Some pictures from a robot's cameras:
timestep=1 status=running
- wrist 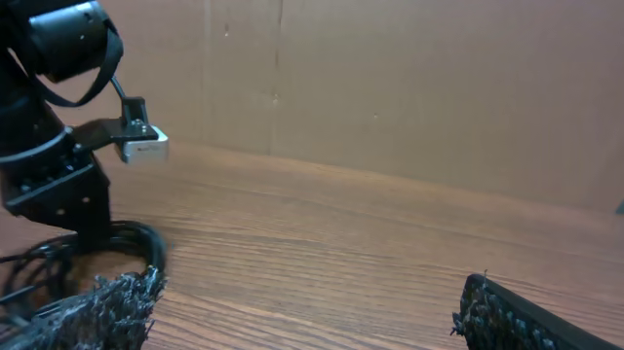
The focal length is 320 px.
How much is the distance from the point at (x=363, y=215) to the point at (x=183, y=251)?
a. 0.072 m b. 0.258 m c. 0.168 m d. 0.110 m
b
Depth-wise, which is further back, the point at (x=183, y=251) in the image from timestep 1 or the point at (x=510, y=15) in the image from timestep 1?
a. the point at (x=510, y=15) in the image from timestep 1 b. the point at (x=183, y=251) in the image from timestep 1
a
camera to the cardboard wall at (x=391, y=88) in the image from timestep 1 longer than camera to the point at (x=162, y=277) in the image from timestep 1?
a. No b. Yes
b
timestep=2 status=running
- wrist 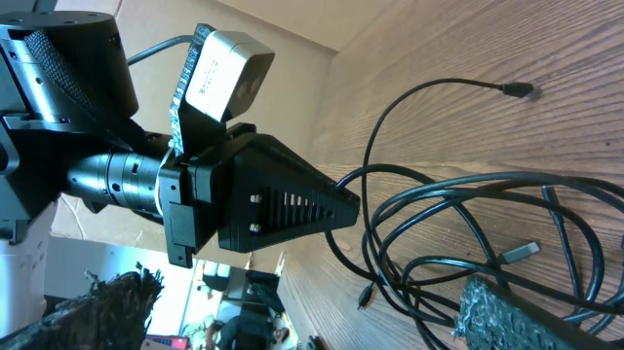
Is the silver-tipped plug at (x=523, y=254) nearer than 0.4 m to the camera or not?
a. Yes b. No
a
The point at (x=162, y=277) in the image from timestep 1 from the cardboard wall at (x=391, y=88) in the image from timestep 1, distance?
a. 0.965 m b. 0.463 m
b
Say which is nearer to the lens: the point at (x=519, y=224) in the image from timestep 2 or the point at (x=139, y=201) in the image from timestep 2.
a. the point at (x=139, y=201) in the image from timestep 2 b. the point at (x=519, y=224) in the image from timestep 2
a
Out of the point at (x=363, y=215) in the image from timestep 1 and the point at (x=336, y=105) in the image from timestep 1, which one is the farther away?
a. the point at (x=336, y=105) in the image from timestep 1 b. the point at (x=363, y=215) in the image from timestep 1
a
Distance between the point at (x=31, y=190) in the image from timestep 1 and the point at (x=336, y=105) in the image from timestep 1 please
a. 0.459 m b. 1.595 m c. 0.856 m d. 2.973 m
a
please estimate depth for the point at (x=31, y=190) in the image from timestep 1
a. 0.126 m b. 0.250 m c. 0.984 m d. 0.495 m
b
